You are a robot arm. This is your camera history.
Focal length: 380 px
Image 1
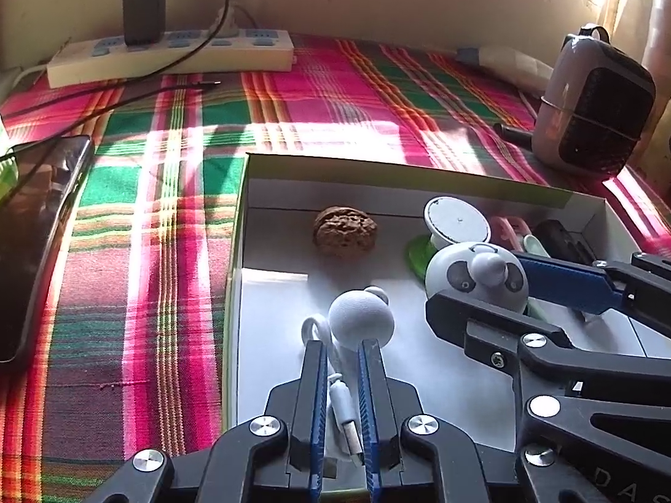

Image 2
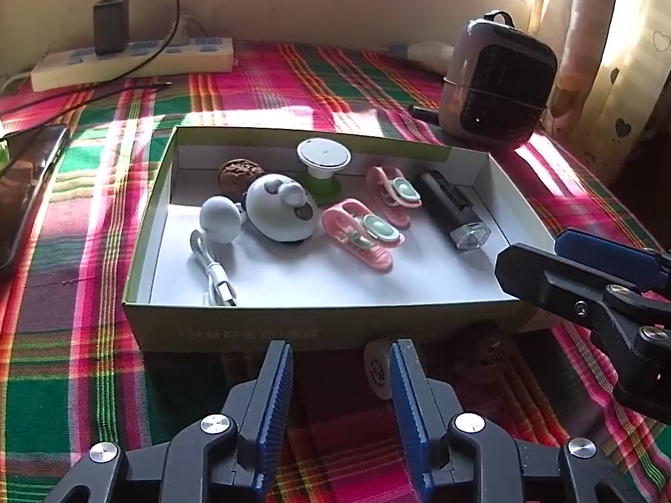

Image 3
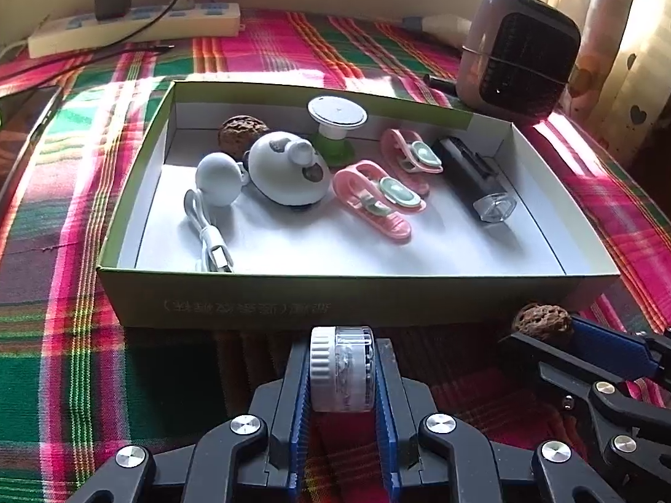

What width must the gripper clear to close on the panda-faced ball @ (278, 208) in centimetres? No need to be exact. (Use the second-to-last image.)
Looks like 4 cm.
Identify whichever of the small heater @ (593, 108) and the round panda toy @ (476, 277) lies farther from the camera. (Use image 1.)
That would be the small heater.
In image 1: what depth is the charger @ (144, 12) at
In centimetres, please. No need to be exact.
It's roughly 27 cm from the lens.
